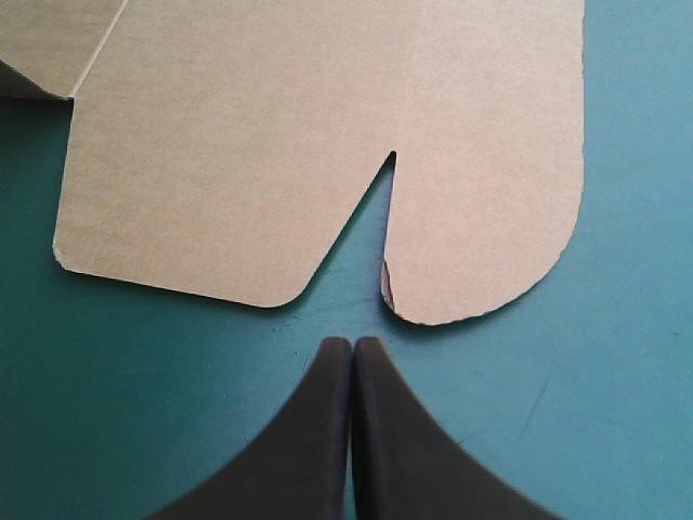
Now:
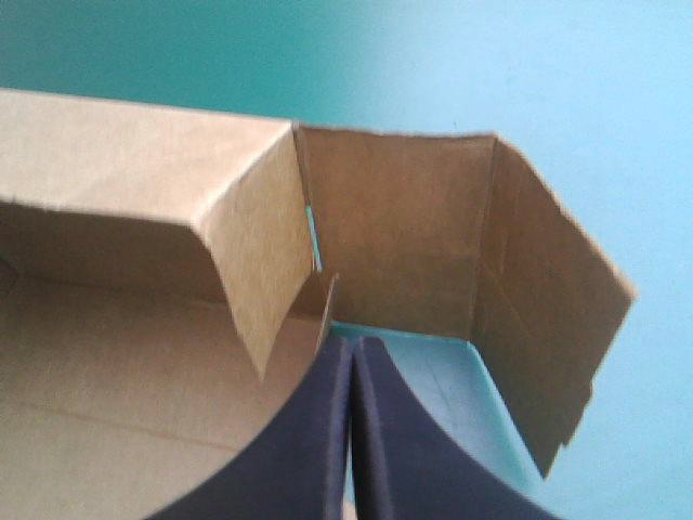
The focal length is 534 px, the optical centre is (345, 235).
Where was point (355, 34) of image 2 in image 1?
out of view
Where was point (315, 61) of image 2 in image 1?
out of view
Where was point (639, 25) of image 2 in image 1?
out of view
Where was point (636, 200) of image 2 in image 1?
out of view
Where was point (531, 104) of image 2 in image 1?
out of view
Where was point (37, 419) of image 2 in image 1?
out of view
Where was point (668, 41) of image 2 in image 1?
out of view
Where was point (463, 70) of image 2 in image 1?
out of view
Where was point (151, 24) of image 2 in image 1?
out of view
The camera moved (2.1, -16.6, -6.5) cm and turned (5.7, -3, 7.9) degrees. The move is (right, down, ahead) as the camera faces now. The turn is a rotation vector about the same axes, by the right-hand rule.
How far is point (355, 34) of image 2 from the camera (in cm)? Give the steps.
Same point in image 1: out of view, so can't triangulate
Estimated depth: about 57.9 cm
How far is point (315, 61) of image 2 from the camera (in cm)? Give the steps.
Same point in image 1: out of view, so can't triangulate
Estimated depth: about 56.4 cm
